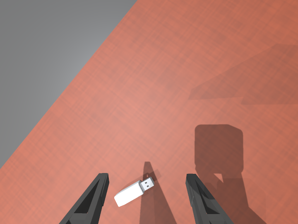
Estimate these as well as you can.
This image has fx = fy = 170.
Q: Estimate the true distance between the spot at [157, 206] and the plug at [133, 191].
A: 0.030 m
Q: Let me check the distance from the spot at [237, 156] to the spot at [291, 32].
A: 0.137 m
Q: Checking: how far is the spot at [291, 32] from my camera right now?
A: 0.172 m
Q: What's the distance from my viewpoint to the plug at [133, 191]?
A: 0.160 m
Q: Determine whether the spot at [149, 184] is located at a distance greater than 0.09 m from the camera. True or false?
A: true
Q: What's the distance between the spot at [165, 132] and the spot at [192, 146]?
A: 0.030 m
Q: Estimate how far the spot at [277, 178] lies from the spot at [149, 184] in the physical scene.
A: 0.120 m
